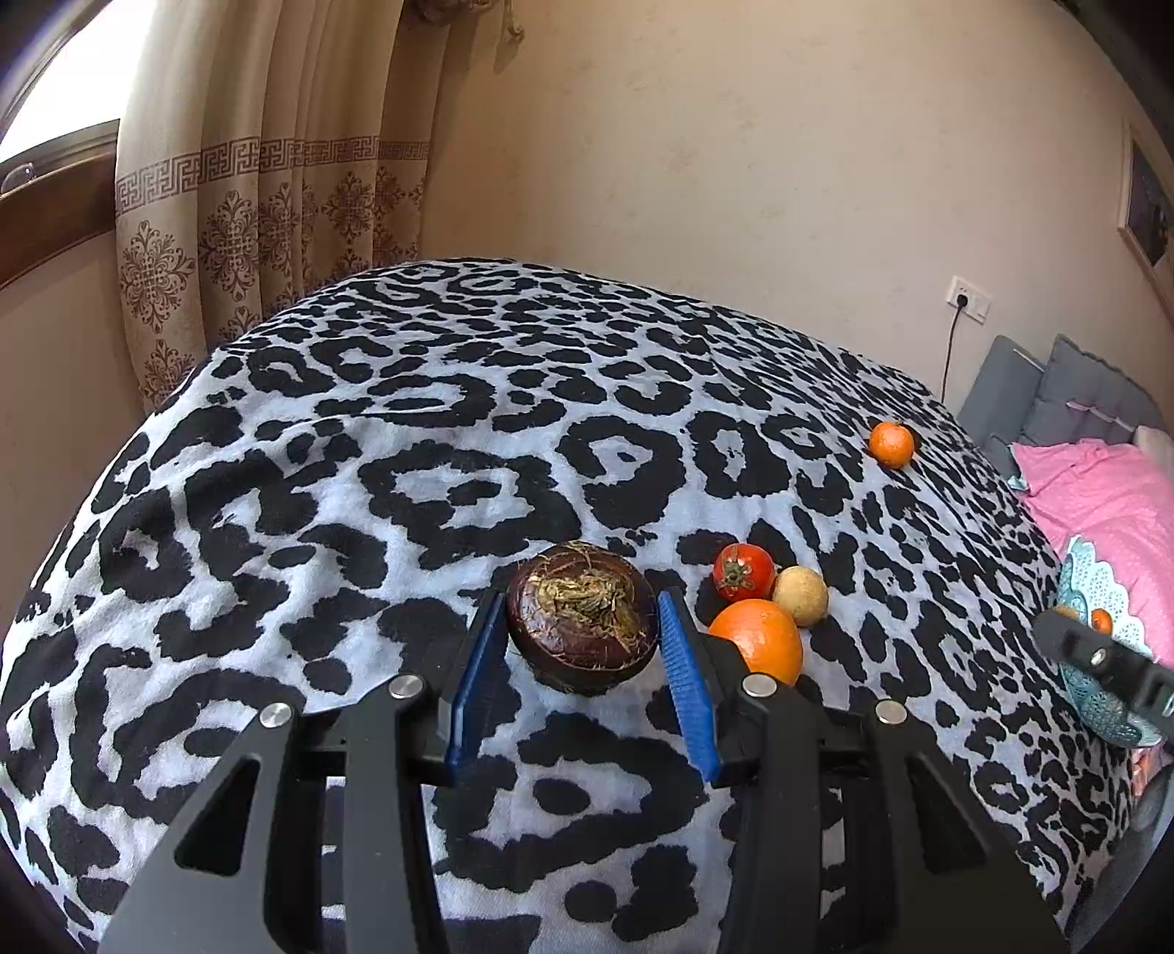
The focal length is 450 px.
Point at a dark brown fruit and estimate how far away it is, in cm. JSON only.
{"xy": [580, 610], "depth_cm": 10.9}
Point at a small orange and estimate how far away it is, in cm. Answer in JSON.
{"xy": [890, 442], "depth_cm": 28.5}
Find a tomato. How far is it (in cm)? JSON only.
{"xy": [743, 568], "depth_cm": 17.4}
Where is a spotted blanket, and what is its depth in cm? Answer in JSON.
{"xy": [365, 461], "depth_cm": 19.4}
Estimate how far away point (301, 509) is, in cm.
16.7
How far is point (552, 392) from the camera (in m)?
0.268
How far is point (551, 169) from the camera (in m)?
0.907
